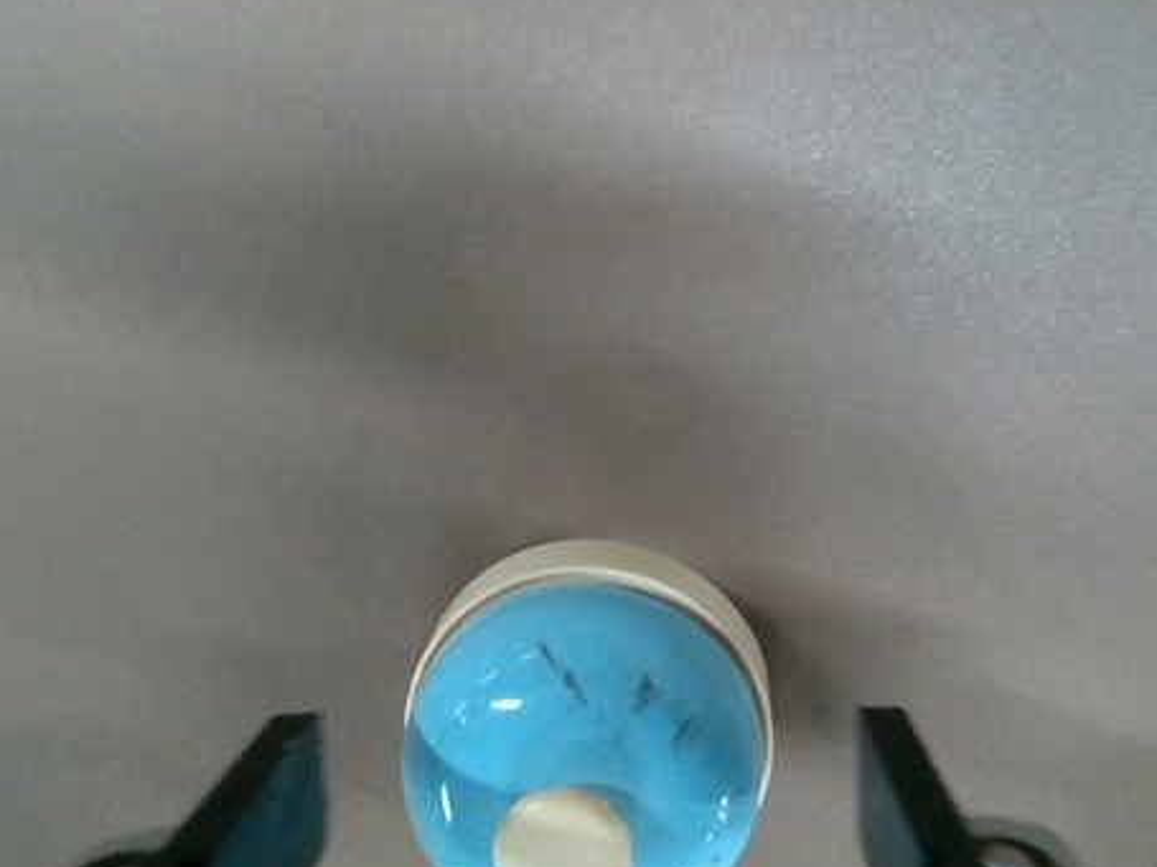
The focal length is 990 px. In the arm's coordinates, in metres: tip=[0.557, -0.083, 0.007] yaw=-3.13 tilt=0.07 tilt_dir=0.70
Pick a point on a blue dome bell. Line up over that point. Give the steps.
Blue dome bell: at (591, 751)
Going straight down, the gripper lands at: (589, 736)
Error right in the picture ≈ 0.003 m
Error up in the picture ≈ 0.011 m
Picture right, in the arm's axes = (cos(yaw), sin(yaw)) = (cos(-3.13), sin(-3.13)) = (-1.000, -0.012)
Picture up, in the arm's axes = (-sin(yaw), cos(yaw)) = (0.012, -1.000)
Move = error right × picture right + error up × picture up = 0.003 × (-1.000, -0.012) + 0.011 × (0.012, -1.000) = (-0.003, -0.011) m
Goal = tip + move = (0.557, -0.083) + (-0.003, -0.011) = (0.554, -0.094) m
Length of the move = √((-0.003)² + (-0.011)²) = 0.011 m
Lined up before the move (within 0.02 m)? 0.011 < 0.02, so yes
